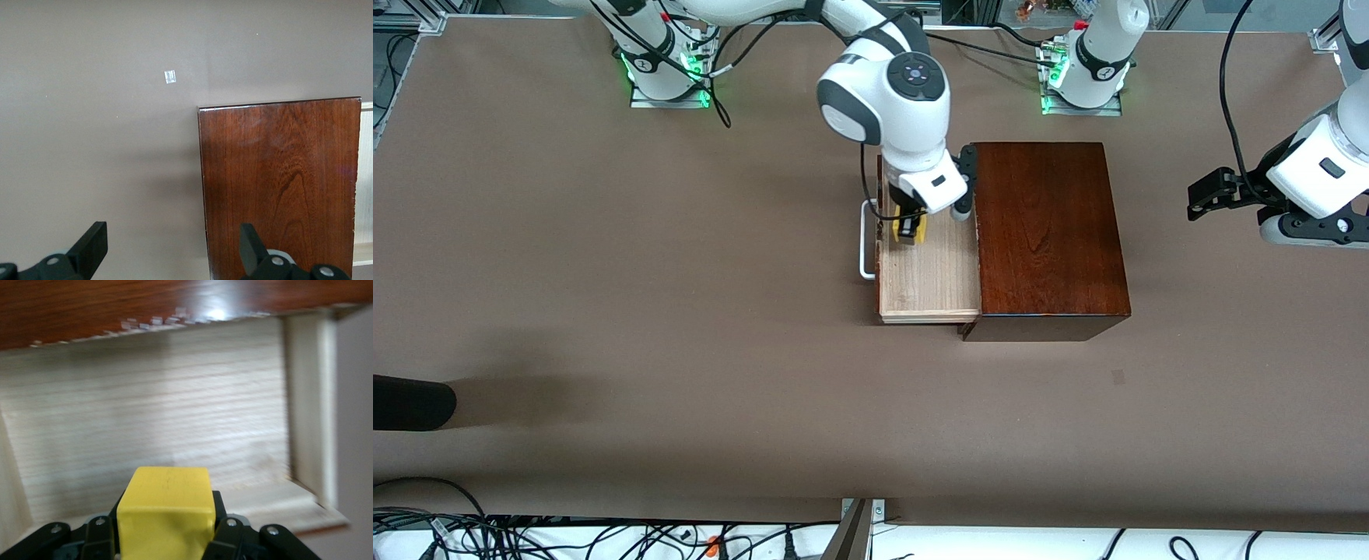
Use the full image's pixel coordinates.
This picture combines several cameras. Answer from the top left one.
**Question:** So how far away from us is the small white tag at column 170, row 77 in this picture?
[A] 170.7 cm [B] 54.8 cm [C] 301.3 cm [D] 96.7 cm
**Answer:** [B]

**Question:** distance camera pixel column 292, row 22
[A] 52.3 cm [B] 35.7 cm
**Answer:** [A]

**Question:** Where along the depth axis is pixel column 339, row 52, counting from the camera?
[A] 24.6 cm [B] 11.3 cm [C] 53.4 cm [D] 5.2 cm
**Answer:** [C]

